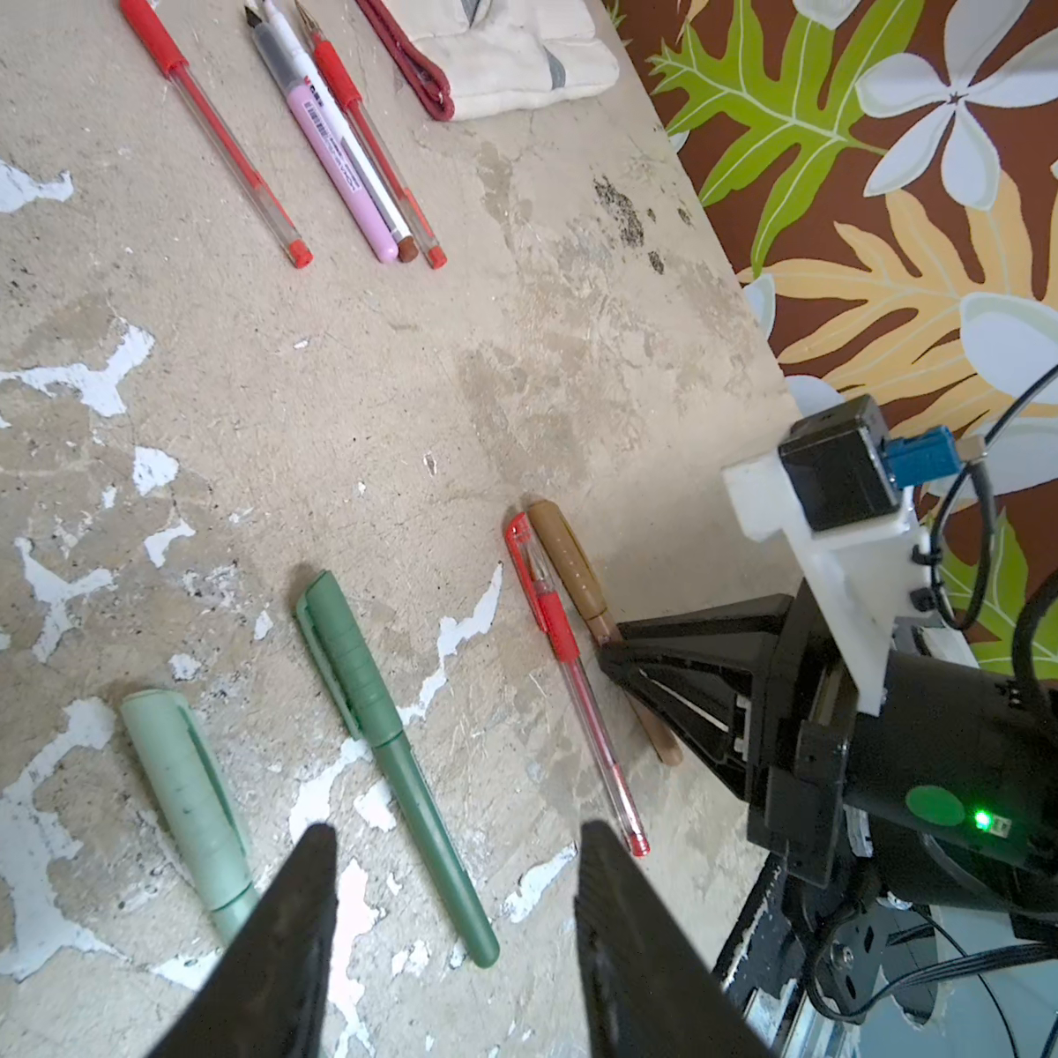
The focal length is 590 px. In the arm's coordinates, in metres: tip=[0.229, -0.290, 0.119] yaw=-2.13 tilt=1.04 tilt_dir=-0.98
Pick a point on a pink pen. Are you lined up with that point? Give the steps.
Pink pen: at (300, 97)
Where the gripper would land if it went straight down: (248, 847)
Offset right in the picture ≈ -0.022 m (measured in the arm's xy plane; from this camera angle, the point appears right of the landing spot)
Offset up in the picture ≈ 0.282 m
Picture right, in the arm's axes = (cos(yaw), sin(yaw)) = (cos(-2.13), sin(-2.13)) = (-0.531, -0.848)
Picture up, in the arm's axes = (-sin(yaw), cos(yaw)) = (0.848, -0.531)
Move = offset right × picture right + offset up × picture up = -0.022 × (-0.531, -0.848) + 0.282 × (0.848, -0.531) = (0.251, -0.131) m
Target = tip + move = (0.229, -0.290) + (0.251, -0.131) = (0.480, -0.421) m
Distance to move = √(0.251² + (-0.131)²) = 0.283 m
Lined up (within 0.02 m)? 0.283 ≥ 0.02, so no
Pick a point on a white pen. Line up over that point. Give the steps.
White pen: at (341, 130)
Where the gripper would land if it went straight down: (248, 847)
Offset right in the picture ≈ -0.002 m
Offset up in the picture ≈ 0.276 m
Picture right, in the arm's axes = (cos(yaw), sin(yaw)) = (cos(-2.13), sin(-2.13)) = (-0.531, -0.848)
Picture up, in the arm's axes = (-sin(yaw), cos(yaw)) = (0.848, -0.531)
Move = offset right × picture right + offset up × picture up = -0.002 × (-0.531, -0.848) + 0.276 × (0.848, -0.531) = (0.235, -0.145) m
Target = tip + move = (0.229, -0.290) + (0.235, -0.145) = (0.464, -0.435) m
Distance to move = √(0.235² + (-0.145)²) = 0.276 m
Lined up to begin with (within 0.02 m)? 0.276 ≥ 0.02, so no
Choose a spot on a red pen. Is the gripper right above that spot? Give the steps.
Red pen: at (535, 570)
Where the gripper would land if it went straight down: (248, 847)
Offset right in the picture ≈ 0.115 m
Offset up in the picture ≈ 0.103 m
Picture right, in the arm's axes = (cos(yaw), sin(yaw)) = (cos(-2.13), sin(-2.13)) = (-0.531, -0.848)
Picture up, in the arm's axes = (-sin(yaw), cos(yaw)) = (0.848, -0.531)
Move = offset right × picture right + offset up × picture up = 0.115 × (-0.531, -0.848) + 0.103 × (0.848, -0.531) = (0.026, -0.152) m
Target = tip + move = (0.229, -0.290) + (0.026, -0.152) = (0.255, -0.442) m
Distance to move = √(0.026² + (-0.152)²) = 0.154 m
Lined up (within 0.02 m)? 0.154 ≥ 0.02, so no
